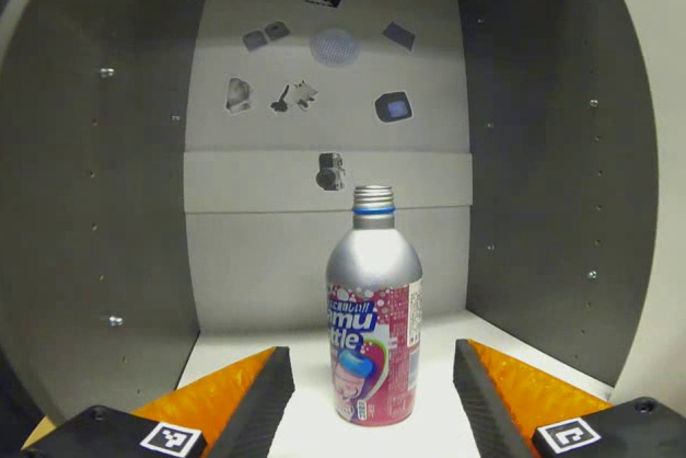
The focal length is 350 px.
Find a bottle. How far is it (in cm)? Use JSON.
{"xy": [372, 319], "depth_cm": 20.1}
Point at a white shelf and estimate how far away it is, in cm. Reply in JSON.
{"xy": [371, 450], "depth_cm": 18.2}
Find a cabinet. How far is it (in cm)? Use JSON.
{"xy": [107, 122], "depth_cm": 18.1}
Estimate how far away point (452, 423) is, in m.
0.211
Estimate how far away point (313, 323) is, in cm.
41.2
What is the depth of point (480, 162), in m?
0.439
